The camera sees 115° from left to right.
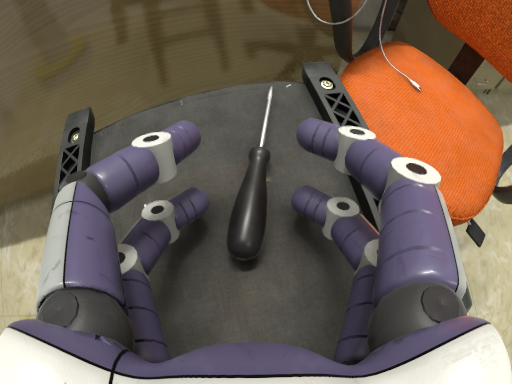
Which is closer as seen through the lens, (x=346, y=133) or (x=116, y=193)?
(x=116, y=193)

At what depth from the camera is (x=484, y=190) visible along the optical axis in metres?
0.352

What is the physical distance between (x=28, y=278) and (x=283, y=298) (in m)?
1.022

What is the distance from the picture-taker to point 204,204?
0.206m

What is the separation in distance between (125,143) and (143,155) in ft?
0.576

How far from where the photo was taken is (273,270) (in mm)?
222

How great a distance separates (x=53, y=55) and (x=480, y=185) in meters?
0.920

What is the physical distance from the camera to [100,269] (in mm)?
64

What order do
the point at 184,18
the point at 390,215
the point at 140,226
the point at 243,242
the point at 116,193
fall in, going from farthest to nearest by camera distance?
the point at 184,18 > the point at 243,242 > the point at 140,226 > the point at 116,193 > the point at 390,215

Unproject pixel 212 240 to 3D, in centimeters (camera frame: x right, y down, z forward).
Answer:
(-4.1, 4.5, 23.2)

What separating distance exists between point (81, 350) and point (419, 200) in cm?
11.3

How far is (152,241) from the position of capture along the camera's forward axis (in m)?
0.160

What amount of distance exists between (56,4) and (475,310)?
4.866 feet

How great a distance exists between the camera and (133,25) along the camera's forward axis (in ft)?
1.332

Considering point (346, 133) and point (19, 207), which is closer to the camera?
point (346, 133)

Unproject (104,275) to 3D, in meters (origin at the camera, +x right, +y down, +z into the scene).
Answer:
(-0.045, 0.025, 0.064)

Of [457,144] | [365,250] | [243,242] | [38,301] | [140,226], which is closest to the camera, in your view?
[38,301]

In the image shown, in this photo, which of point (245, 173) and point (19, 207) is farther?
point (19, 207)

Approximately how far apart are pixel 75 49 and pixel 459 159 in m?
0.817

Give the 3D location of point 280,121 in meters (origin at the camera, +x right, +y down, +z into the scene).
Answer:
(0.028, -0.082, 0.287)

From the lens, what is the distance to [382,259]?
0.076 metres

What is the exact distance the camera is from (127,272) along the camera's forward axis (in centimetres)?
13.0

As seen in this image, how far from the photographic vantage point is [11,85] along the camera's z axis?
1.224 ft
